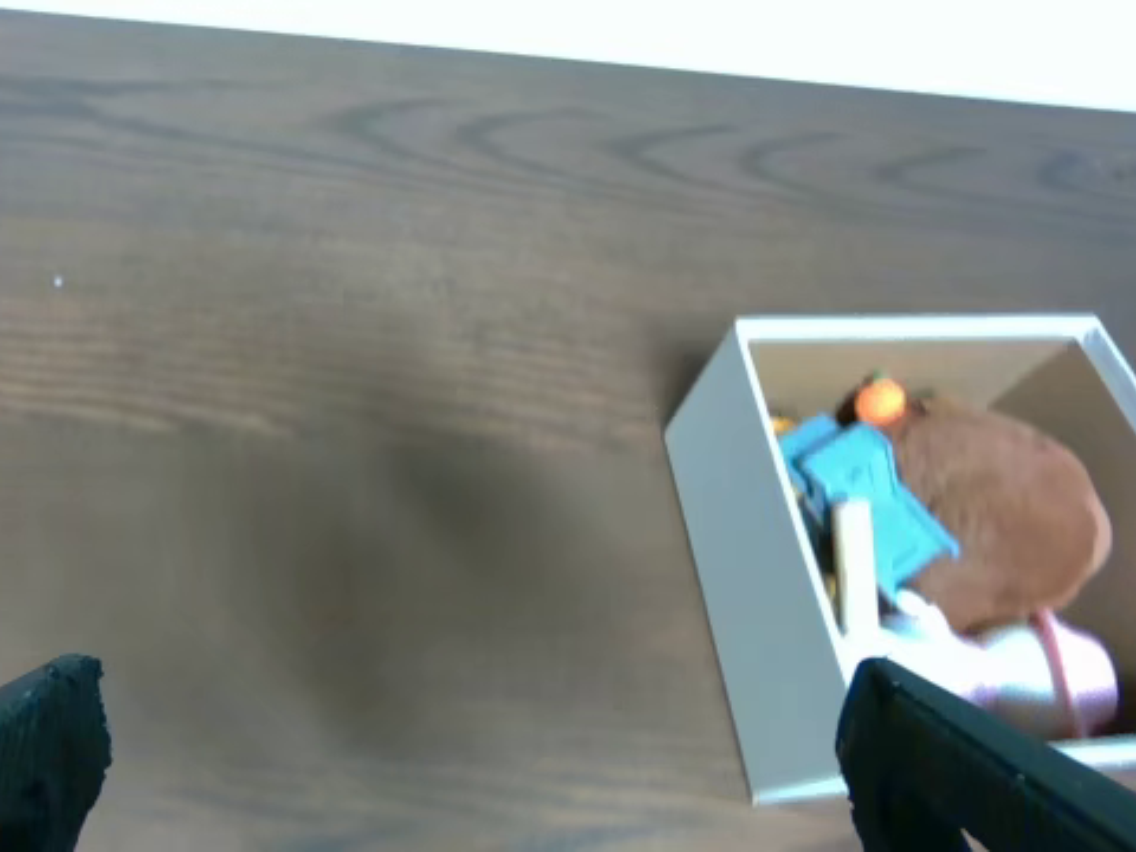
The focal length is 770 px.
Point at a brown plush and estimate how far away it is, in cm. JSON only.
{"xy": [1002, 483], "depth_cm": 32.9}
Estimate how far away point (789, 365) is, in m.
0.37
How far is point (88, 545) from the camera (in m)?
0.36
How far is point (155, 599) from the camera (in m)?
0.35
